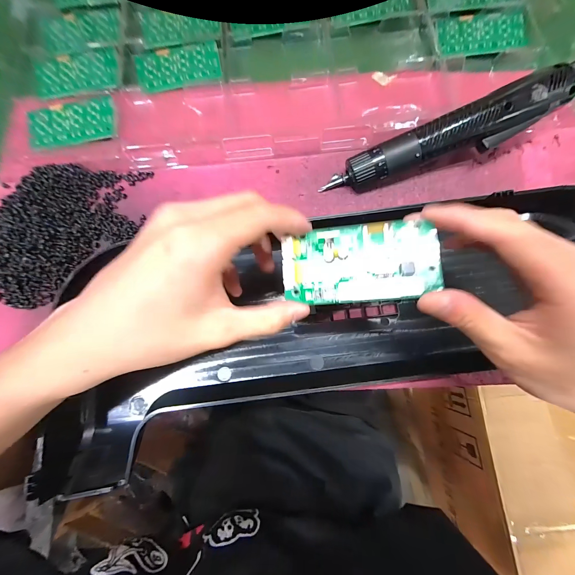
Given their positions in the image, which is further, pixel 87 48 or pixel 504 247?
pixel 87 48

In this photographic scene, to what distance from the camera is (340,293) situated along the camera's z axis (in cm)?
16.8

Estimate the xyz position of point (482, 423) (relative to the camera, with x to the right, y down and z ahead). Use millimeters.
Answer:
(331, 231, 451)

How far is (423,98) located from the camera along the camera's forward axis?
293 millimetres

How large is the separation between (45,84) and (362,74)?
1.166ft

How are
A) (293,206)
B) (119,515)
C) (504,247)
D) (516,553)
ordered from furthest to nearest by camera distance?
(119,515) > (516,553) > (293,206) > (504,247)

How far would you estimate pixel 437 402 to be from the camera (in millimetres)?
583

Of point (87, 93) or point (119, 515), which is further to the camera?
point (119, 515)

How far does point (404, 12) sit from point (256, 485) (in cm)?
59.7

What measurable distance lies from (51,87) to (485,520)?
2.904 ft

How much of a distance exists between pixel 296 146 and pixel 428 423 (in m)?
0.66

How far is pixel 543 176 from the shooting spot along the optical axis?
10.52 inches

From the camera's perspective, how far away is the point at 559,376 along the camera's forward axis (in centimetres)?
13.9

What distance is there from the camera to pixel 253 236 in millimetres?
140

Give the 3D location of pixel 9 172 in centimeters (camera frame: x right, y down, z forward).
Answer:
(-28.7, -11.9, 27.5)

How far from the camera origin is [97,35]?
31.1cm

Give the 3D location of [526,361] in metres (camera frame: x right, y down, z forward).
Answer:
(0.129, 0.040, 0.143)

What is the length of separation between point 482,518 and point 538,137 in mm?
600

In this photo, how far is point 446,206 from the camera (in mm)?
156

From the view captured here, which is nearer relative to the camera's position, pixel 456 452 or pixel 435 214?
pixel 435 214

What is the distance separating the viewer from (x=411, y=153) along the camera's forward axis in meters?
0.24

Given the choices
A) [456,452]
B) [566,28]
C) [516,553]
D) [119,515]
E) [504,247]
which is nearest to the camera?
[504,247]

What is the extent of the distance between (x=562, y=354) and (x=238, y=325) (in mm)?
166
